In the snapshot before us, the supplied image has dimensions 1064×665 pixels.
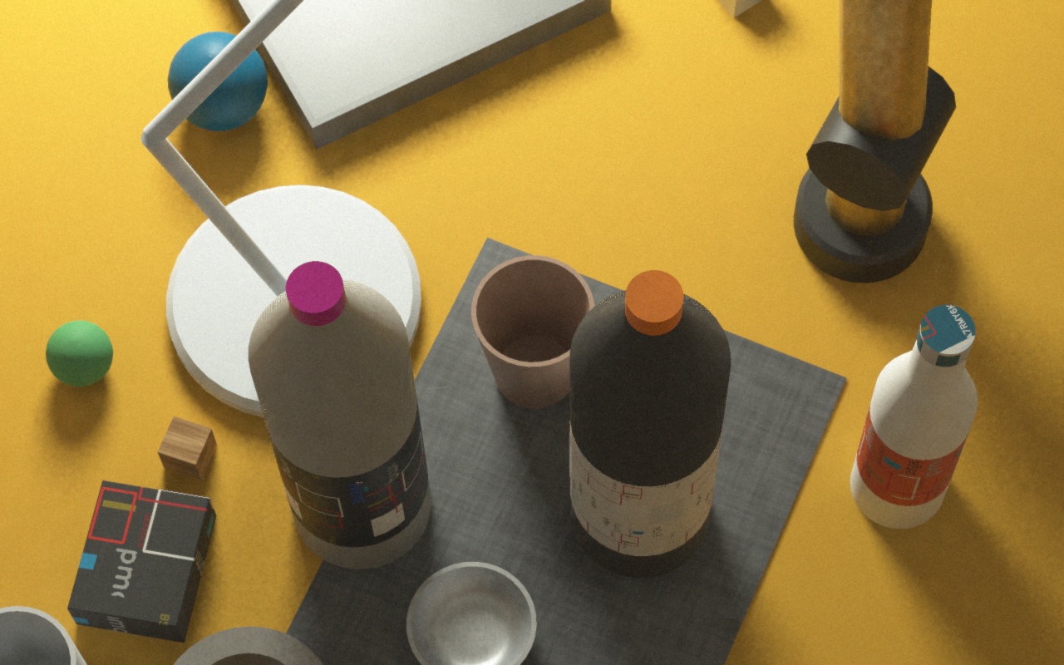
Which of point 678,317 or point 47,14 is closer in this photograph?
point 678,317

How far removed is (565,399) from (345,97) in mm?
271

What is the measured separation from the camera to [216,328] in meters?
1.580

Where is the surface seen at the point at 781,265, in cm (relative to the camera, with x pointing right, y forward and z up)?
(16.5, 161.3, 4.4)

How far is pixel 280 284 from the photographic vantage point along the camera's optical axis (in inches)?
61.17

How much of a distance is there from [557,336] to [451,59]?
21.2 centimetres

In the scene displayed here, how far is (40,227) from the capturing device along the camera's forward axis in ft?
5.361

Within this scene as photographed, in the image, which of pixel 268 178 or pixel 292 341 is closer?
pixel 292 341

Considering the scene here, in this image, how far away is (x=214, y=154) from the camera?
165.6 cm

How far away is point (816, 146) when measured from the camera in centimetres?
149.0

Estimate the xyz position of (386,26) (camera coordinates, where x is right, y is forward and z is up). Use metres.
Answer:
(-0.101, 1.693, 0.213)

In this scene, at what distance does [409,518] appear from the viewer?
1488mm

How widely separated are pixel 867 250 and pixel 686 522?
0.242 meters

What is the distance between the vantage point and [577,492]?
1.457 m

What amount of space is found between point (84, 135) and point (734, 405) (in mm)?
481

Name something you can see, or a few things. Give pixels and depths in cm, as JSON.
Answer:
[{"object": "box", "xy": [142, 561], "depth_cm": 149.8}, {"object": "ball", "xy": [79, 353], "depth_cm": 154.9}]

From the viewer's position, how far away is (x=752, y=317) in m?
1.597

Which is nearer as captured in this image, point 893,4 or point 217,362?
point 893,4
